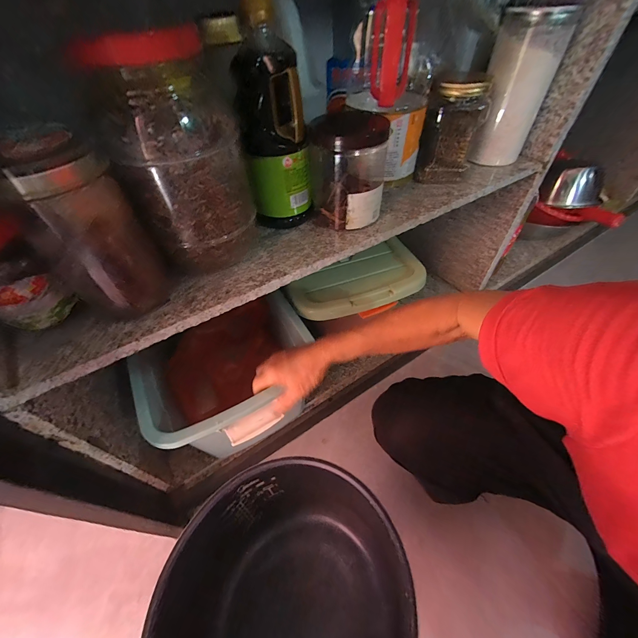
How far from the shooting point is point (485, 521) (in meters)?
0.538

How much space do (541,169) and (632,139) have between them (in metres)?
0.831

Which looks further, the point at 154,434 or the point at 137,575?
the point at 137,575

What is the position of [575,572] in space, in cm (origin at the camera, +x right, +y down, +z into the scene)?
(42.7, 42.2, 48.0)

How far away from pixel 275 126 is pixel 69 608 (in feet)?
2.653

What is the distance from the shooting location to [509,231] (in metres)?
0.649

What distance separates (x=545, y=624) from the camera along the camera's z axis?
45.5cm

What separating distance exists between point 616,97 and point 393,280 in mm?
883

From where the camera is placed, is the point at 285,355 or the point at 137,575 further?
the point at 137,575

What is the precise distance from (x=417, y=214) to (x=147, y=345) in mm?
394

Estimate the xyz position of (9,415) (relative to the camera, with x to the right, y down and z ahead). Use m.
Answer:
(-0.280, 0.088, 0.261)

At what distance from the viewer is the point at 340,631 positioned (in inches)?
12.26

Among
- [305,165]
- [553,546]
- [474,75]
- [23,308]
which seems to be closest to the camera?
[23,308]

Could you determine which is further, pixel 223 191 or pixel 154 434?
pixel 154 434

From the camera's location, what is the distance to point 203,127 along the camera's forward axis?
0.247 meters

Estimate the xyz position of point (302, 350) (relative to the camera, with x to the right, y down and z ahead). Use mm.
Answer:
(-22, 42, 383)

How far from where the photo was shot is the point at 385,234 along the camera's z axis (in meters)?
0.404

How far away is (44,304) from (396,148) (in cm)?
45.2

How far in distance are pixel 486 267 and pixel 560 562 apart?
596mm

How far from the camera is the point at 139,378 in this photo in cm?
44.3

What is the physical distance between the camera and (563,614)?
1.506ft

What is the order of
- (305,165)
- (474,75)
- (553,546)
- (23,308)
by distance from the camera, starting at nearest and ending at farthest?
(23,308)
(305,165)
(474,75)
(553,546)

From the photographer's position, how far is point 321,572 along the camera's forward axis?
347 millimetres
